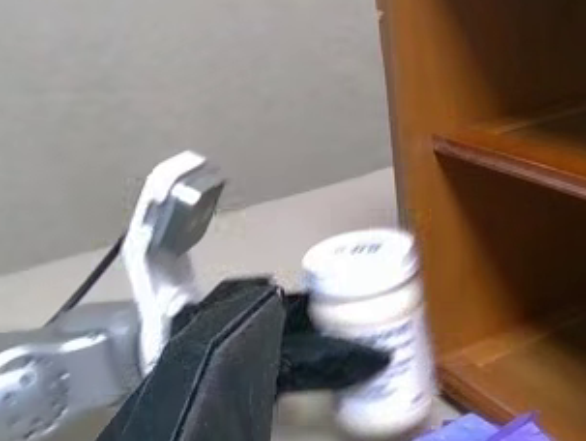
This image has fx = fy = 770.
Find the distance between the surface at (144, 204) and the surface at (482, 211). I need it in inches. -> 8.0 in
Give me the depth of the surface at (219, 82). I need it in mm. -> 897 mm
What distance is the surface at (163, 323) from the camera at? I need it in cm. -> 38.6 cm
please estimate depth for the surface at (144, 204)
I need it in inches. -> 15.2 in
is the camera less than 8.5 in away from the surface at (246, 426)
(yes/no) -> yes
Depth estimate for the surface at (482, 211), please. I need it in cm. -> 45.8 cm
